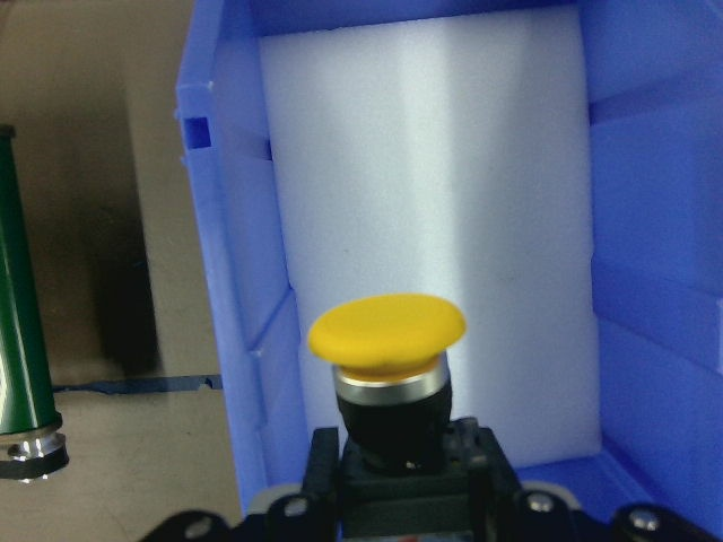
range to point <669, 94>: 8 in
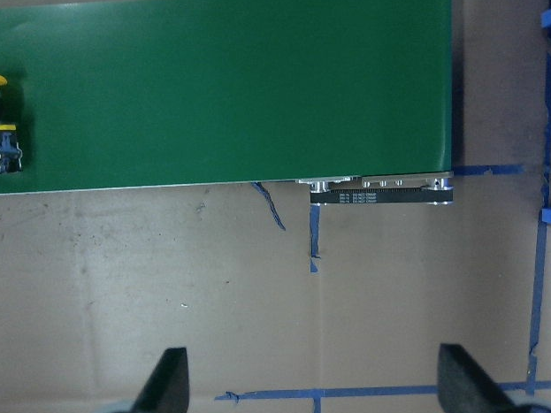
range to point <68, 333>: 18 in
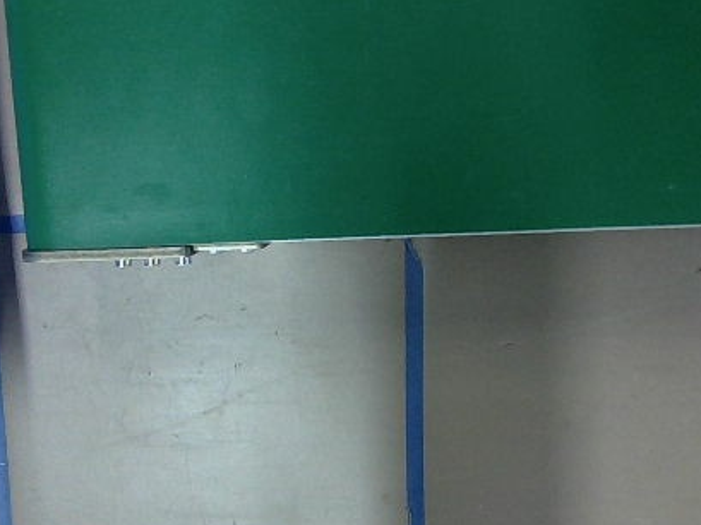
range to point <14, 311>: 18 in
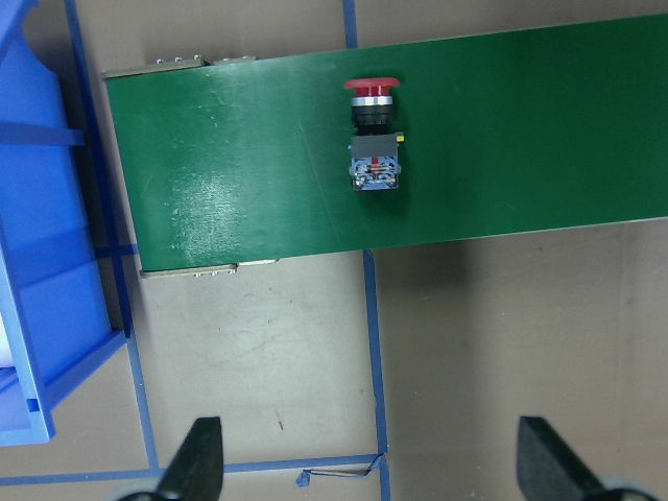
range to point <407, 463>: 20 in
